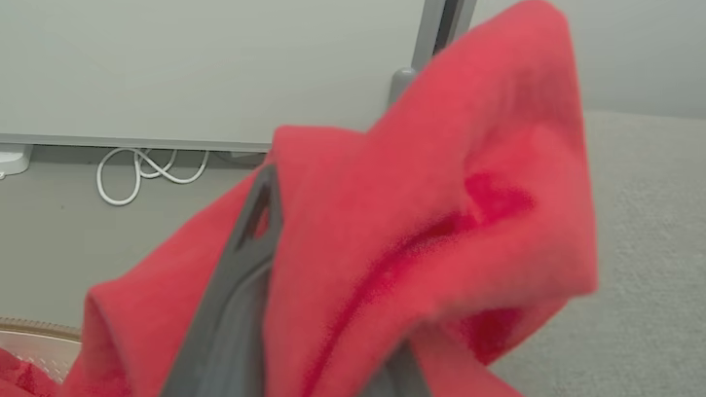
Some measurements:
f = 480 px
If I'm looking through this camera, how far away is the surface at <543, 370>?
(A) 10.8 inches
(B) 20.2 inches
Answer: A
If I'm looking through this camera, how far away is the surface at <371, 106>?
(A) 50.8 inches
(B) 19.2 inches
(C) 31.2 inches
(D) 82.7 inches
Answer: C
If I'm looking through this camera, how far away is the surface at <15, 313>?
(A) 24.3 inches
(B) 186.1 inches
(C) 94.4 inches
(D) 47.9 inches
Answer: A
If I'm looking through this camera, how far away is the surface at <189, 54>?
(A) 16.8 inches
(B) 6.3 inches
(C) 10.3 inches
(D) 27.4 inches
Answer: D
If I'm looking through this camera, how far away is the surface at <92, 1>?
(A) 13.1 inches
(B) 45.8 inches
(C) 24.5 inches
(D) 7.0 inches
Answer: C
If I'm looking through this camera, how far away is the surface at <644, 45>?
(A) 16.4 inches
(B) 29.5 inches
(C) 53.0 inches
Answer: B
